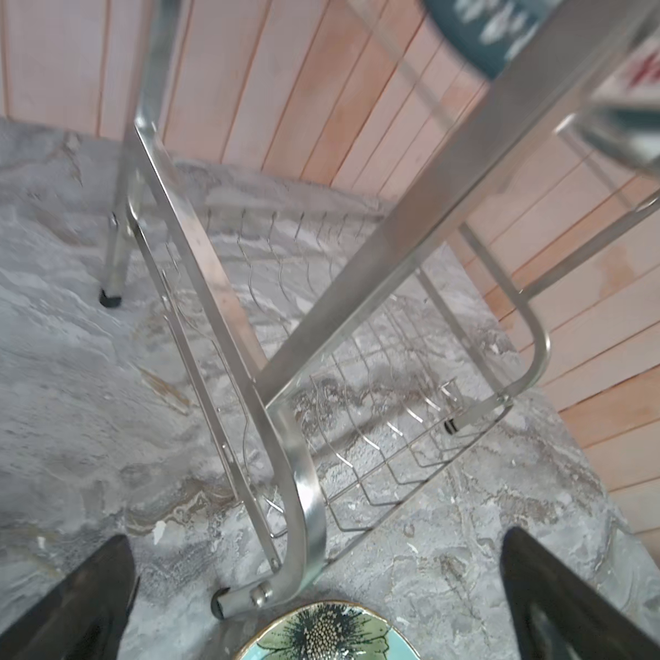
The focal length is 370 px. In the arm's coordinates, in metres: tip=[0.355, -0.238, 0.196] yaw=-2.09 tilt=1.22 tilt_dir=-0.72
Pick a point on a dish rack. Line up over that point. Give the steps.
Dish rack: pixel (351, 390)
Spot straight below the gripper: (166, 616)
Error right in the image ~ 0.137 m
Error up in the image ~ 0.184 m
Image right, in the arm's axes = (cos(yaw), sin(yaw)) = (cos(-2.09), sin(-2.09)) = (-0.496, -0.868)
Image up, in the arm's axes = (-sin(yaw), cos(yaw)) = (0.868, -0.496)
Move = error right * image right + error up * image up = 0.137 * (-0.496, -0.868) + 0.184 * (0.868, -0.496) = (0.092, -0.210) m
Target = tip + move = (0.355, -0.238) + (0.092, -0.210) = (0.447, -0.448) m
Distance to move = sqrt(0.092**2 + (-0.210)**2) = 0.229 m
Lined up to begin with (within 0.02 m)? 0.229 >= 0.02, so no
